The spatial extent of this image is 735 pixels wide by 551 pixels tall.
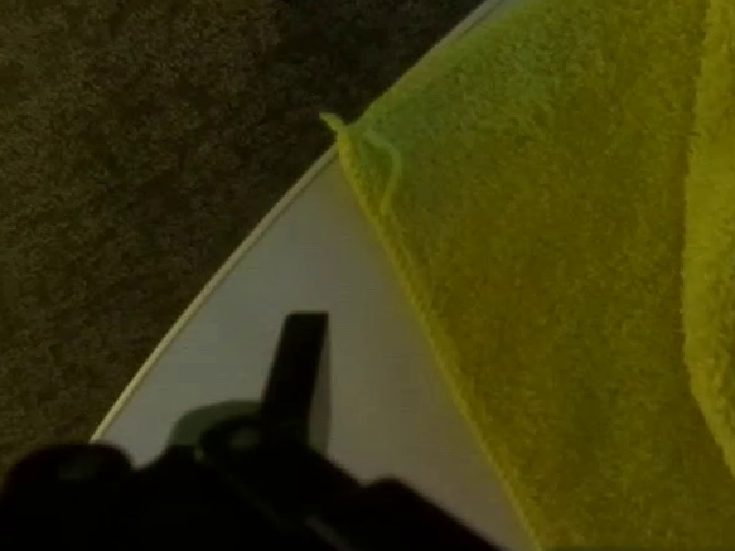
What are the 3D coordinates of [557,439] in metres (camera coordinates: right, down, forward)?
(0.049, 0.042, 0.238)

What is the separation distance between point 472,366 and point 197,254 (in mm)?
875

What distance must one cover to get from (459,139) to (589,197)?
0.113 feet

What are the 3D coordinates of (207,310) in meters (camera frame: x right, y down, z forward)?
(-0.043, 0.009, 0.253)

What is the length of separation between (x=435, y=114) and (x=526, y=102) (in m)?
0.022

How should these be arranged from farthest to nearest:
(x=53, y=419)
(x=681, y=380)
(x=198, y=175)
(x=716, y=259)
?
(x=53, y=419)
(x=198, y=175)
(x=681, y=380)
(x=716, y=259)

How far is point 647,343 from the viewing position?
0.742ft

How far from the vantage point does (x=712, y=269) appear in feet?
0.652

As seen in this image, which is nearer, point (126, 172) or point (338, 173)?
point (338, 173)

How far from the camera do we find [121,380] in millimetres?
1151

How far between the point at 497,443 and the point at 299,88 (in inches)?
31.68

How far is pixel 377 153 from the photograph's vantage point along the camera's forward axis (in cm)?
22.9

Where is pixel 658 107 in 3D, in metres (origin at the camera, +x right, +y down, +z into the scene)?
(0.068, -0.039, 0.211)

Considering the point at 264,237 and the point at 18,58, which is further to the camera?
the point at 18,58

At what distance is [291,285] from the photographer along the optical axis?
0.805 feet

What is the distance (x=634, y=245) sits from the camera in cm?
22.1

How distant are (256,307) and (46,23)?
0.908 m

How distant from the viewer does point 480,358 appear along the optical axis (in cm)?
23.8

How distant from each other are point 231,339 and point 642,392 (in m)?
0.109

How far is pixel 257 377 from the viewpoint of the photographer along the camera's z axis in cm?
25.5

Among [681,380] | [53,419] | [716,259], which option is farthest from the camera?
[53,419]

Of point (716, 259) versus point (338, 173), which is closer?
point (716, 259)

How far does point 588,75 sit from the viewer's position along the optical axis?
213 millimetres
